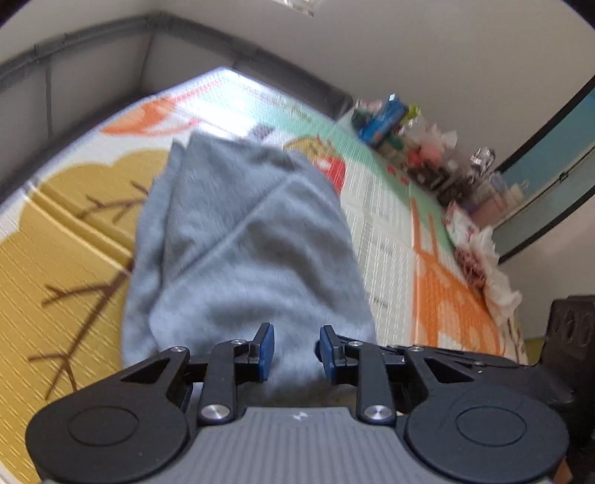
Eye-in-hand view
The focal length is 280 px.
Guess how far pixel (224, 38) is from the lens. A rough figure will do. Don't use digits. one hundred nine centimetres
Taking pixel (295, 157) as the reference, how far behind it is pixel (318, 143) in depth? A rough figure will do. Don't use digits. twenty-four centimetres
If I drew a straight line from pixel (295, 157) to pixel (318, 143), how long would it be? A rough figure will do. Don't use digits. twenty-seven centimetres
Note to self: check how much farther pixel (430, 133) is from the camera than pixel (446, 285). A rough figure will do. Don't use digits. twenty-five centimetres
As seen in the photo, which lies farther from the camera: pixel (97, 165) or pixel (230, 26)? pixel (230, 26)
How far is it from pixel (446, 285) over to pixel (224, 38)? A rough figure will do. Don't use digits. one hundred fifty-three centimetres
